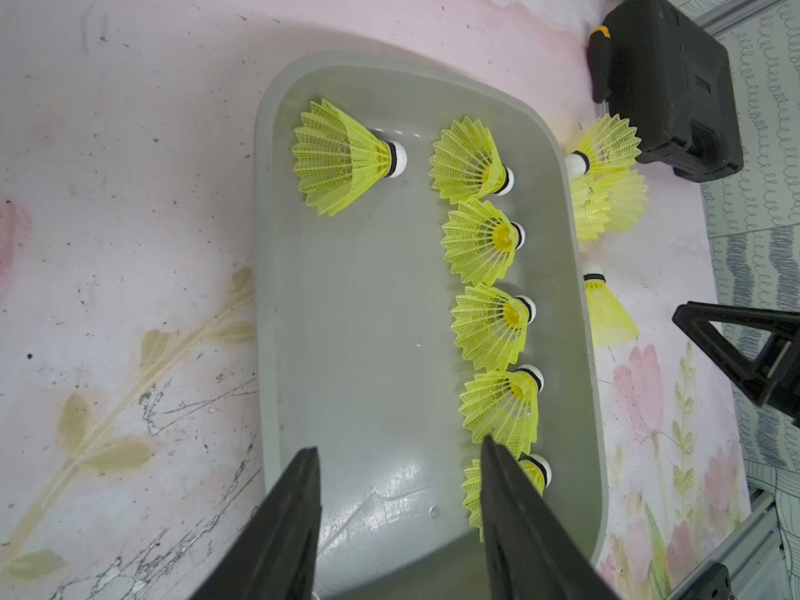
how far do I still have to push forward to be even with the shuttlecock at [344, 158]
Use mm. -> 173
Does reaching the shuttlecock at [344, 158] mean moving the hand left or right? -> left
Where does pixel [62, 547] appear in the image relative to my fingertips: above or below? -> below
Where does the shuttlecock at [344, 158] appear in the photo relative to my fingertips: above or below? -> above
